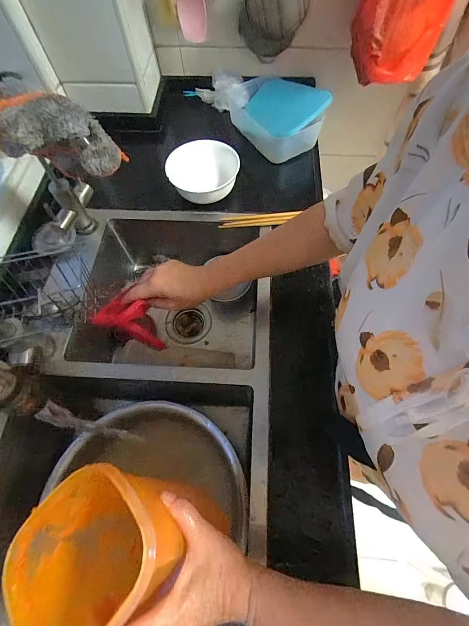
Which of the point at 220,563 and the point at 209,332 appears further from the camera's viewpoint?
the point at 209,332

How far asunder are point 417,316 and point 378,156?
0.867 m

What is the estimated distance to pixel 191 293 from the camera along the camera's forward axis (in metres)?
0.453

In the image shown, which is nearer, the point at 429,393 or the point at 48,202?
the point at 429,393

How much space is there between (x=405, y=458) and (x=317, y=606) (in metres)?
0.153

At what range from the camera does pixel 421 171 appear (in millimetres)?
240

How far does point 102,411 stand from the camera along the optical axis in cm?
70.1

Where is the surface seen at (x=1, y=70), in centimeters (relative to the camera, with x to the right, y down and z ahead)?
(-50.7, -53.0, 64.5)

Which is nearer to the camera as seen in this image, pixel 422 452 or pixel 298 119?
pixel 422 452

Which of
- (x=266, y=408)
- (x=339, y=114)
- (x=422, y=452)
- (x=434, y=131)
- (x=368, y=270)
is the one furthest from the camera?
(x=339, y=114)

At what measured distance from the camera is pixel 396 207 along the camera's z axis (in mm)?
261

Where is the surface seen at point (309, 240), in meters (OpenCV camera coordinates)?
(0.106, -0.103, 0.425)

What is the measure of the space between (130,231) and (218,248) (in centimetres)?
20.1

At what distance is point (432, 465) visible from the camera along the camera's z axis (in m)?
0.243

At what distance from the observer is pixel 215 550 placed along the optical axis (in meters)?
0.309

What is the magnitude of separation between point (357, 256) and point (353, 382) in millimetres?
131

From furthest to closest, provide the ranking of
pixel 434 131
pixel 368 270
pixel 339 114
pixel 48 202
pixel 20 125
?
1. pixel 339 114
2. pixel 48 202
3. pixel 20 125
4. pixel 368 270
5. pixel 434 131

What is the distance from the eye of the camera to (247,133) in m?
0.730

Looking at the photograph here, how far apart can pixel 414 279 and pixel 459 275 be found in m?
0.032

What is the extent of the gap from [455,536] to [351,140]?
0.964 meters

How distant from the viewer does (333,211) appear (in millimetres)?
392

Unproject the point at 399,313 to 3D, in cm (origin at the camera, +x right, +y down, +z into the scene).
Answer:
(14.4, -0.1, 26.6)

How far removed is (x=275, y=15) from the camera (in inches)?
24.21
